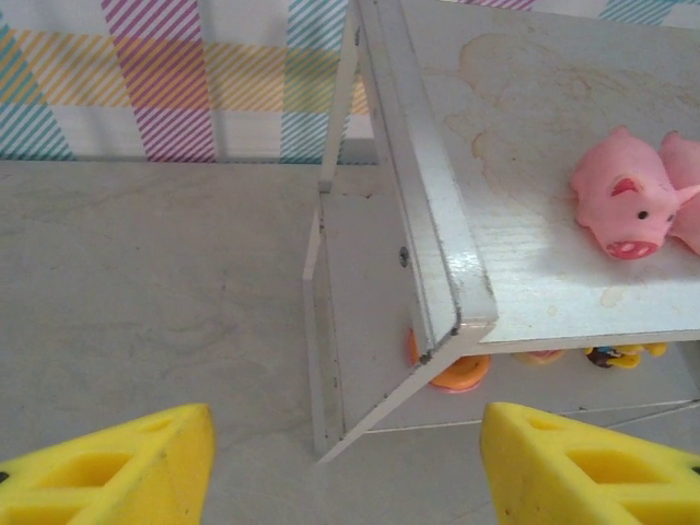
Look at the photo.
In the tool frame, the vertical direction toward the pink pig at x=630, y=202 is up.
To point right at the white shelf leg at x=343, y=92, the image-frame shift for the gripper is up.
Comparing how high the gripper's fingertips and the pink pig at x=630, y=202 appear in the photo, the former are lower.
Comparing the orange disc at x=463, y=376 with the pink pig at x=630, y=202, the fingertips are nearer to the pink pig.
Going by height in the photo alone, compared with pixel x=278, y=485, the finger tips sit higher.
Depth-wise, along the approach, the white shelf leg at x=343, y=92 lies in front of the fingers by 22.3 cm.
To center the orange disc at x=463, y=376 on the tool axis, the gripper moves 8.1 cm to the right and 12.5 cm down.
